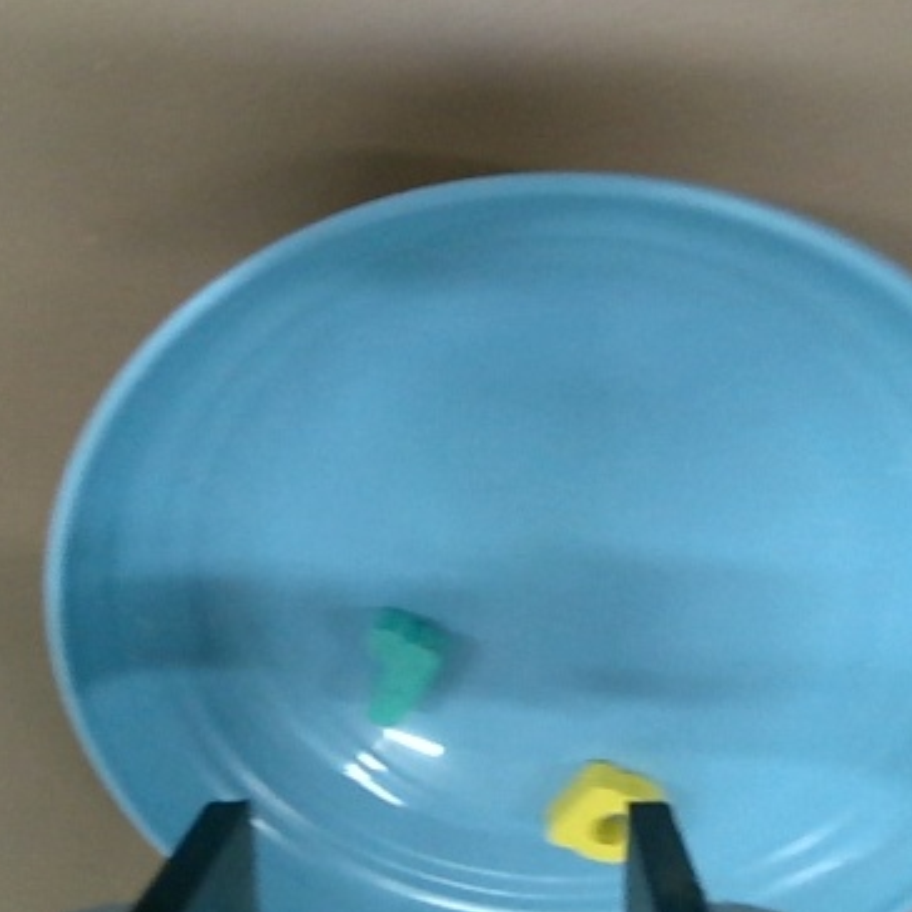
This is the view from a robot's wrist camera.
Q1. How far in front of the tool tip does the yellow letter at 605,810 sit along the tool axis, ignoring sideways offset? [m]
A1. about 0.058 metres

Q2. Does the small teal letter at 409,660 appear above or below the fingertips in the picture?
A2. above

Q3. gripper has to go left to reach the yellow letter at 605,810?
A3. no

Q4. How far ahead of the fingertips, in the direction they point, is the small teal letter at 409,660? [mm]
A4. about 43 millimetres

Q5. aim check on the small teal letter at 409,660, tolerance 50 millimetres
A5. yes

